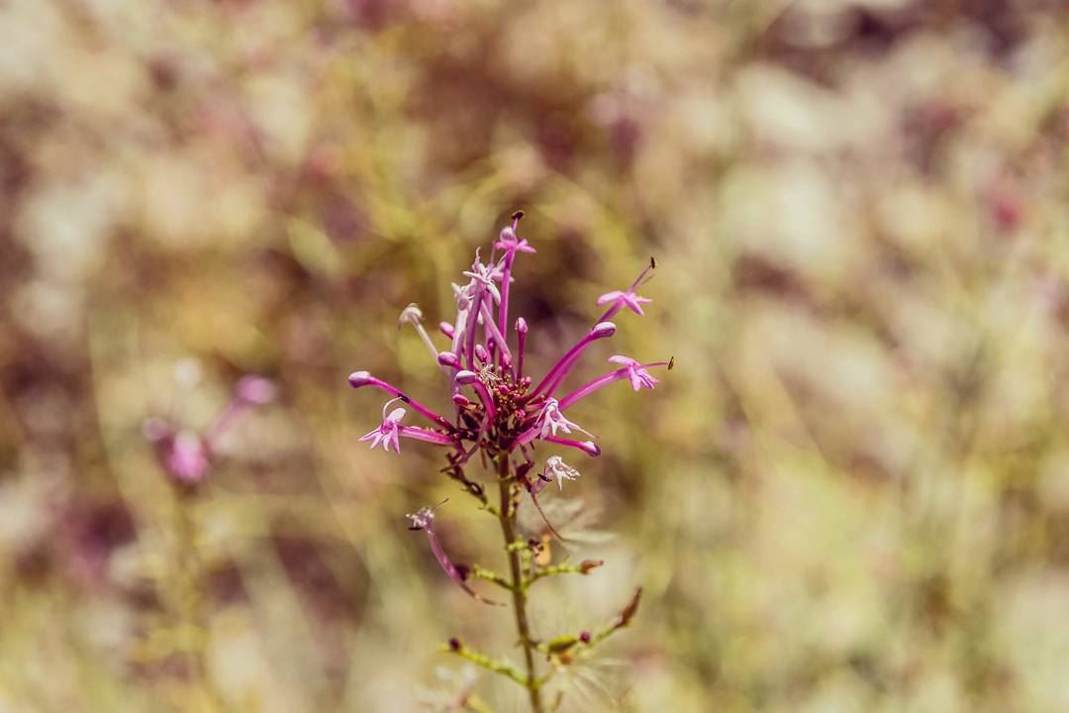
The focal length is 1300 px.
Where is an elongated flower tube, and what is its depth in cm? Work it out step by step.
Position in the image: (617, 375)
Endpoints: (560, 400), (670, 361)
Size in the image = sqrt((670 - 560)^2 + (400 - 361)^2) = 117 px
Physical size ≈ 1.8 cm
Distance from the camera = focal length * physical size / size in the image = 1300 * 1.8 / 117 = 20.0 cm
